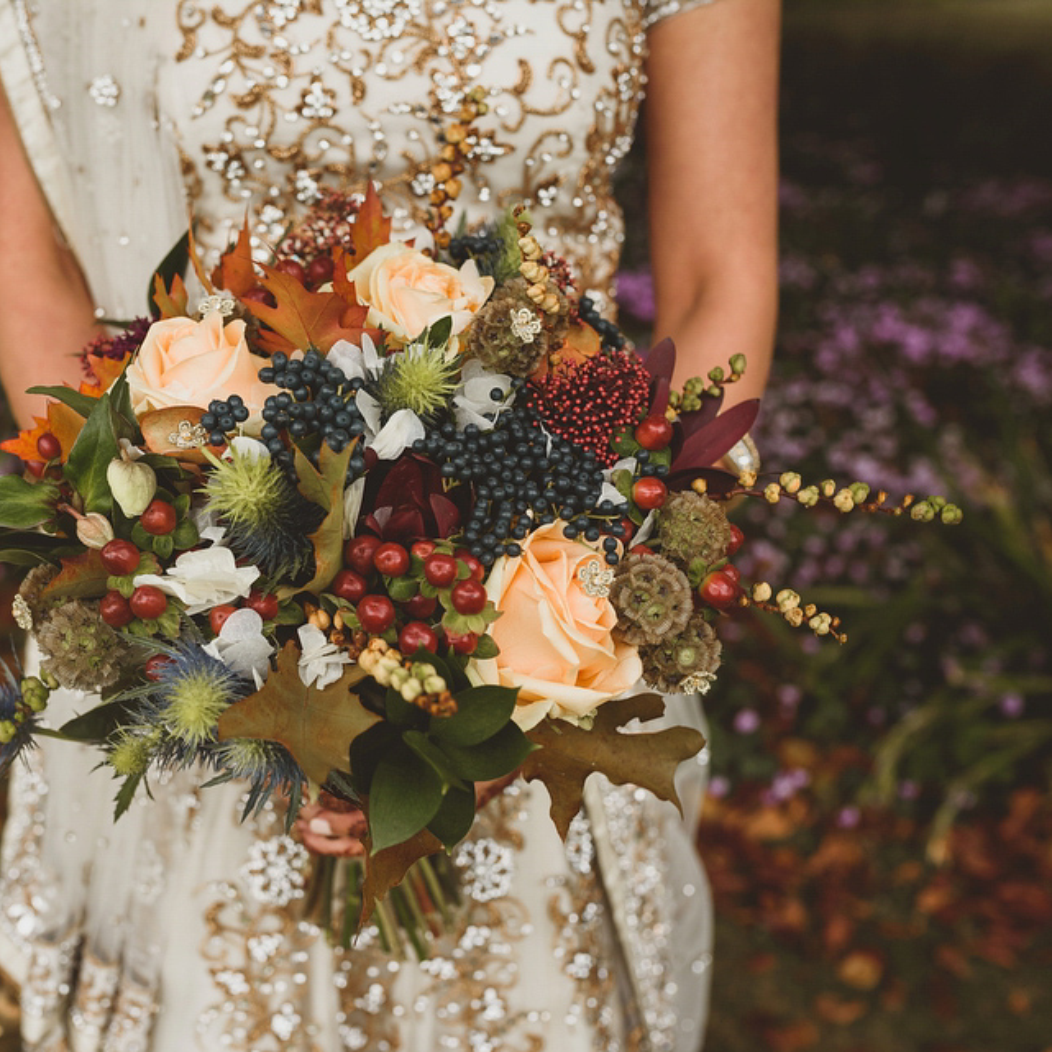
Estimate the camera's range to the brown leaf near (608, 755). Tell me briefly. 52.4 cm from the camera.
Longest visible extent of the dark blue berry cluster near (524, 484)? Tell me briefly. 8.8 cm or so.
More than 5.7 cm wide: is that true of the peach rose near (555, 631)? Yes.
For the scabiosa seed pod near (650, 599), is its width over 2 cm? Yes.
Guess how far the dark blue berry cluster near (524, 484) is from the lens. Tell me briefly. Approximately 49.1 cm.
